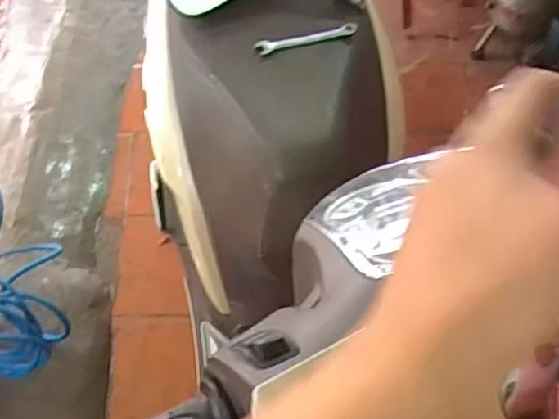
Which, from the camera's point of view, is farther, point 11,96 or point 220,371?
point 11,96

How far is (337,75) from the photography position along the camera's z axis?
94.9 cm

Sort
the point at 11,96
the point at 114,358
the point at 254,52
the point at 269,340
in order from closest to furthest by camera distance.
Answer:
the point at 269,340, the point at 254,52, the point at 114,358, the point at 11,96

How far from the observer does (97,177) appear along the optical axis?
5.933 feet

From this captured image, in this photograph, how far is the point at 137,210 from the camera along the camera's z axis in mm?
1749

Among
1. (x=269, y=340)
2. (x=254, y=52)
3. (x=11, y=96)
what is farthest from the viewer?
(x=11, y=96)

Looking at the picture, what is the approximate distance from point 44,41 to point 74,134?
34.7 cm

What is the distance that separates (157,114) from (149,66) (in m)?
0.10

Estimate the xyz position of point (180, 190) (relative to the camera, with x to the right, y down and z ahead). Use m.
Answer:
(-0.164, -0.032, 1.033)

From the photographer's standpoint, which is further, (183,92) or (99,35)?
(99,35)

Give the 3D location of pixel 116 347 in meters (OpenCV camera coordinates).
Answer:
(-0.384, 0.325, 1.466)

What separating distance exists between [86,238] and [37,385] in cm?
40.9

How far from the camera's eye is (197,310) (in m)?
1.20

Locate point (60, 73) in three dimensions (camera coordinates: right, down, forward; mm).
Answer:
(-691, -429, 1954)

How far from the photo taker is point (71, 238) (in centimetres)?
168.2

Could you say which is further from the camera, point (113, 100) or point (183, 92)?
point (113, 100)

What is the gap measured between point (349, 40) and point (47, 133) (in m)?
1.11

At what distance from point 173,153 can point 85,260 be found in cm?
79.6

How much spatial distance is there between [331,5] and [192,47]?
0.23 m

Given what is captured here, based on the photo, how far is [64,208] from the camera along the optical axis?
1.69 meters

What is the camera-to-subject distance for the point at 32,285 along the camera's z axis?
1519 millimetres

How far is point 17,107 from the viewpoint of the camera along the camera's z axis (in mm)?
1864

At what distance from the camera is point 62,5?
216.8 centimetres
